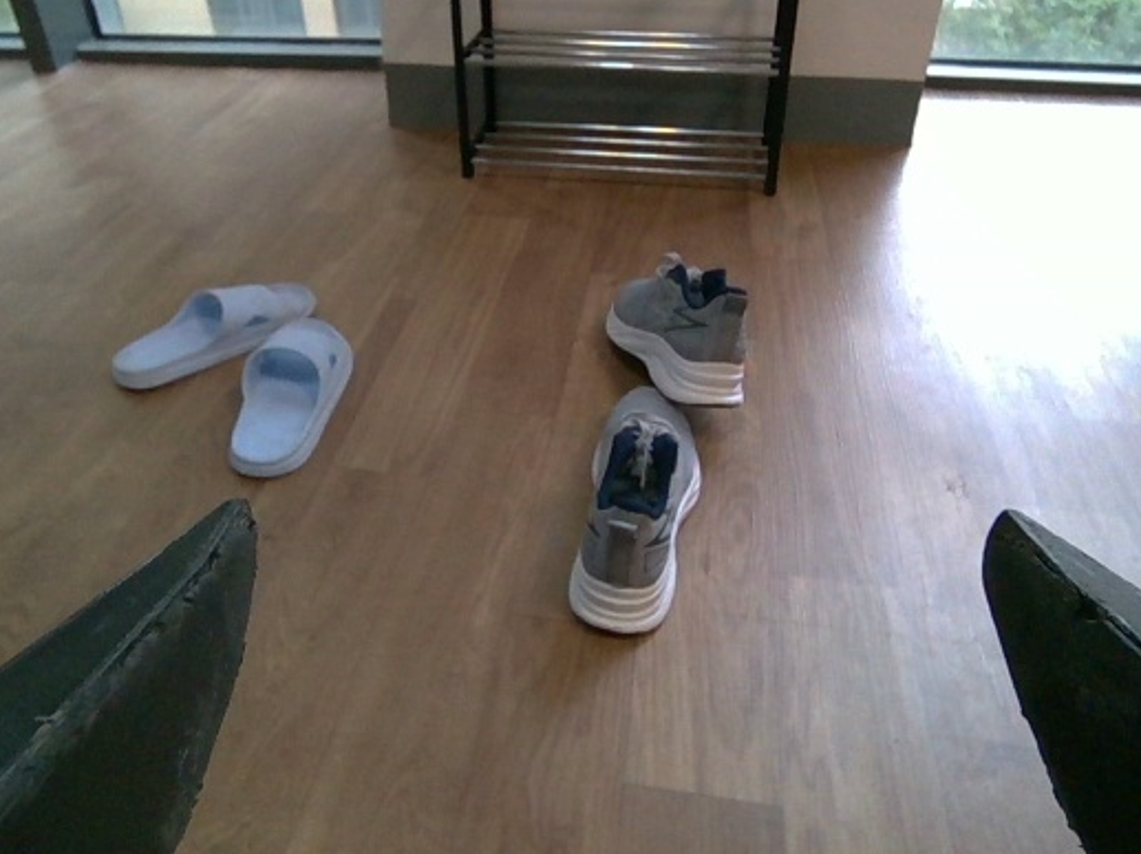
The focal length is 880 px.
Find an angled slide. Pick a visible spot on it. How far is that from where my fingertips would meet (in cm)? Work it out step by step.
Where the fingertips would meet: pixel (619, 532), depth ≈ 10.0 cm
Angled slide: pixel (224, 323), depth ≈ 103.2 cm
Ahead = object depth - fingertip depth = 103.2 - 10.0 = 93.2 cm
Right of the fingertips ≈ -39.1 cm
Down from the fingertips ≈ -3.6 cm
Distance = √(ahead² + right² + down²) = √(93.2² + (-39.1)² + (-3.6)²) = 101.1 cm
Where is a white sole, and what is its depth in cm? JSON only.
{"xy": [685, 380], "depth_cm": 92.3}
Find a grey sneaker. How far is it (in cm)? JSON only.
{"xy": [678, 318], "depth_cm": 95.5}
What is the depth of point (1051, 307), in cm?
111.2
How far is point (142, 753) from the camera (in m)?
0.08
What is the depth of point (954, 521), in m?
0.80
